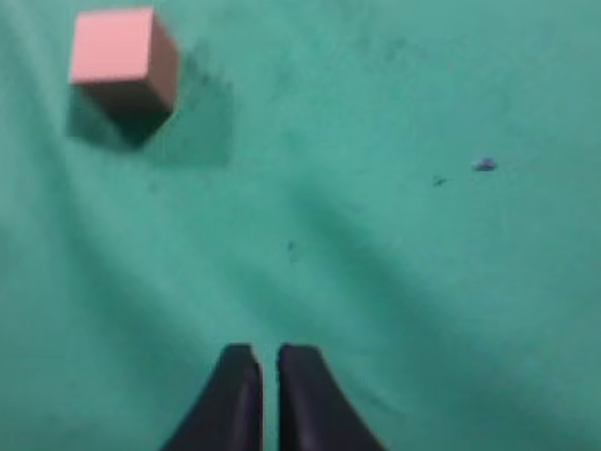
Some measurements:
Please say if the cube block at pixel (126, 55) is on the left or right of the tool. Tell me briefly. Left, as far as I can tell.
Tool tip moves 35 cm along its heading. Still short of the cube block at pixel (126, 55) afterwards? nope
